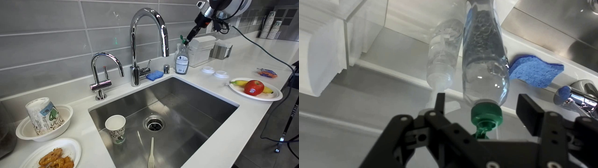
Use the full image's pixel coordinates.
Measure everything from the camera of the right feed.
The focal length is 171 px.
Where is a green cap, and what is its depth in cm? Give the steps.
Location: (486, 113)
Edge pixels: (472, 122), (502, 114)
Span in the image = sqrt((502 - 472)^2 + (122 - 114)^2) = 31 px
True span: about 3.0 cm
Depth = focal length * true span / span in the image = 171 * 3.0 / 31 = 16.5 cm
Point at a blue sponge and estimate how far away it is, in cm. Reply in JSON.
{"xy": [535, 71], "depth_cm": 38.4}
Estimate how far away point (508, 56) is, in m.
0.38
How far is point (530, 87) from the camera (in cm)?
42.7
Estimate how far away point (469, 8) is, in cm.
25.1
